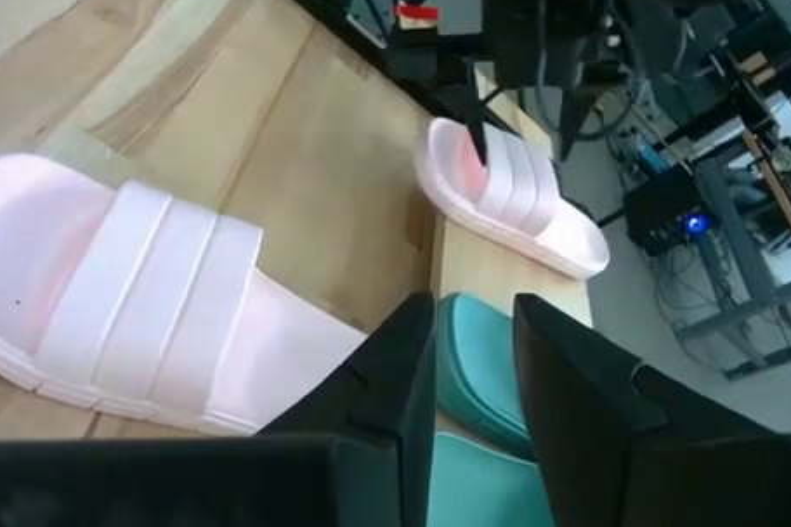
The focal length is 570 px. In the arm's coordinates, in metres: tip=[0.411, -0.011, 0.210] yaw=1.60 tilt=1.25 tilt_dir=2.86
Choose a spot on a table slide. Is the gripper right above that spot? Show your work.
Table slide: at (125, 285)
Where the gripper would land: below the image
Error right in the image ≈ -0.037 m
Error up in the image ≈ 0.083 m
Image right, in the arm's axes = (cos(yaw), sin(yaw)) = (cos(1.60), sin(1.60)) = (-0.029, 1.000)
Image up, in the arm's axes = (-sin(yaw), cos(yaw)) = (-1.000, -0.029)
Move = error right × image right + error up × image up = -0.037 × (-0.029, 1.000) + 0.083 × (-1.000, -0.029) = (-0.082, -0.039) m
New position = tip + move = (0.411, -0.011) + (-0.082, -0.039) = (0.329, -0.050) m
Distance to move = √((-0.082)² + (-0.039)²) = 0.091 m
Lined up (within 0.02 m)? 0.091 ≥ 0.02, so no
